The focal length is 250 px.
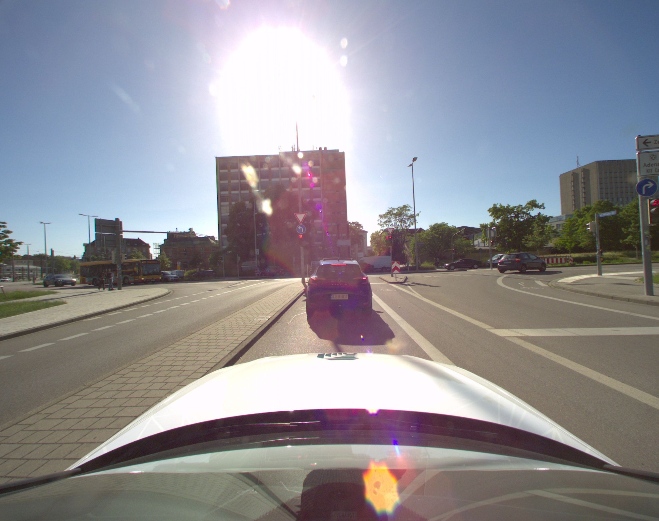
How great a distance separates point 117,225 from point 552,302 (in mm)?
29729

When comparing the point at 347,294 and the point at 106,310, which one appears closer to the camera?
the point at 347,294

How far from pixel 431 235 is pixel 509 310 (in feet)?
131

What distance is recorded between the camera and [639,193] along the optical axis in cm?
823

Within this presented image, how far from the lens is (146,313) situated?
8.42 meters

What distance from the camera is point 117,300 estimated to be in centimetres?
1269

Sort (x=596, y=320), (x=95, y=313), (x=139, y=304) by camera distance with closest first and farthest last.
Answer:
(x=596, y=320) → (x=95, y=313) → (x=139, y=304)

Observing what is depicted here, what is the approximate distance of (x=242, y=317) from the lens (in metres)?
6.25

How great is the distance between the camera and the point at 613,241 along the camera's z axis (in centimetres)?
4739

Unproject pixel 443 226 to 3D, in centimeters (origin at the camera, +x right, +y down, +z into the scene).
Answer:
(1975, -576, 4450)

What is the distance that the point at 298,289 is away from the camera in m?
12.1

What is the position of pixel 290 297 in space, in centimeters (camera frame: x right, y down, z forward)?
(-171, 148, 969)

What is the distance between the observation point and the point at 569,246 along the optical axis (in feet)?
158

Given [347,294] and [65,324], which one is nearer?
[347,294]

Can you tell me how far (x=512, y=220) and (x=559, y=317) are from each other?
159 ft

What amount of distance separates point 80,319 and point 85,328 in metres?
1.93

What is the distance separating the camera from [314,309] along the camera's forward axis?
6.57m

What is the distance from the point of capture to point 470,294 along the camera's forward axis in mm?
10256

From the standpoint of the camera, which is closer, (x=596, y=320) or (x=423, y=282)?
(x=596, y=320)

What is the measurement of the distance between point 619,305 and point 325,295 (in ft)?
28.5

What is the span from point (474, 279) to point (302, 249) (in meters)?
42.5

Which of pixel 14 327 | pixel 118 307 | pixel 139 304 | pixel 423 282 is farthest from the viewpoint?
pixel 423 282

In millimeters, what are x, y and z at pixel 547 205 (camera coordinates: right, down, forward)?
(38974, -9738, 45158)
